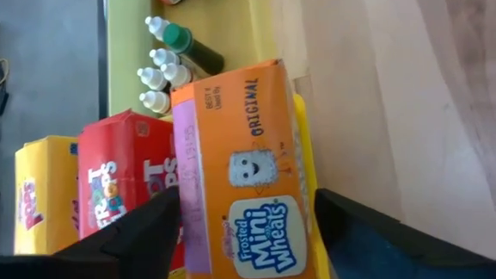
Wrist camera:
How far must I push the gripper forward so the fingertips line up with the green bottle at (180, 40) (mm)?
About 115 mm.
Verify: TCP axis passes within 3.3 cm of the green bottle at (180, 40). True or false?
False.
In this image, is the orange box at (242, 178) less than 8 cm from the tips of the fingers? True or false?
True.
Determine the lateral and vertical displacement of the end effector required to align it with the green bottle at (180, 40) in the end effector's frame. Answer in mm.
41 mm to the left, 61 mm up.
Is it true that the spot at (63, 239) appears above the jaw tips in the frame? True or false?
False.
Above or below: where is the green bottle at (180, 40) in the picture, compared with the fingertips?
Above.
